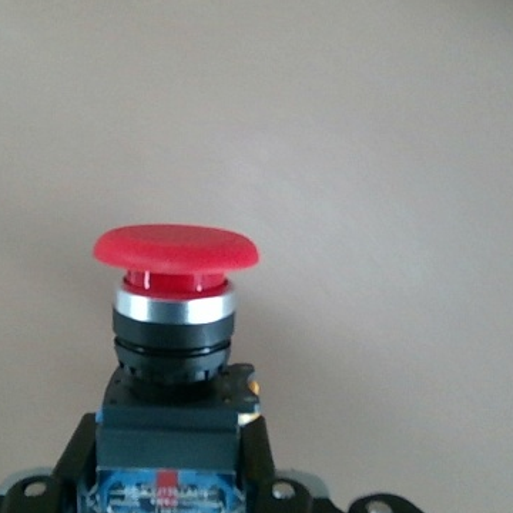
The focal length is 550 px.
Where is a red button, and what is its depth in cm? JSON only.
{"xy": [175, 260], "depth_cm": 12.2}
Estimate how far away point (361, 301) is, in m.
0.417
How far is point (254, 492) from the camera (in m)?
0.119
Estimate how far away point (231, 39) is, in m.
0.424
